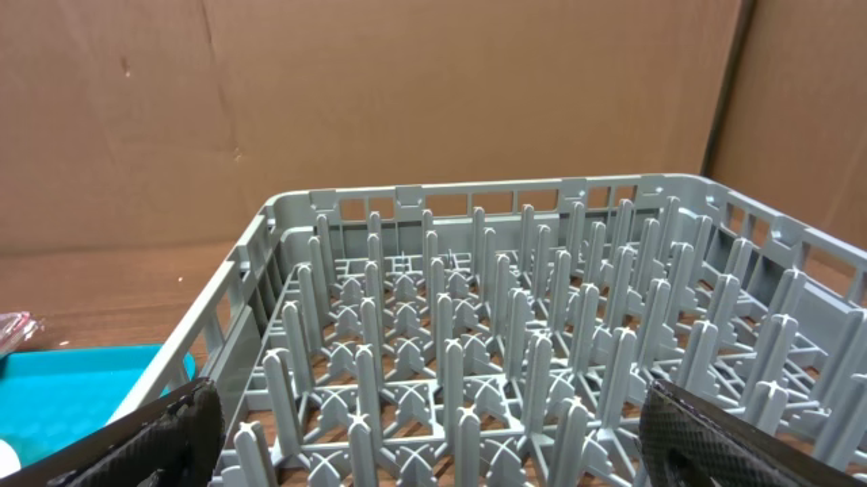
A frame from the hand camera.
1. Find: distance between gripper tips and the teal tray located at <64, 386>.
The fingertips are 404 millimeters from the teal tray located at <64, 386>.
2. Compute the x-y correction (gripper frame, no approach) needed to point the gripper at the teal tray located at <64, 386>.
The sideways and vertical offset from the gripper's axis to the teal tray located at <64, 386> is 299 millimeters to the left and 183 millimeters down.
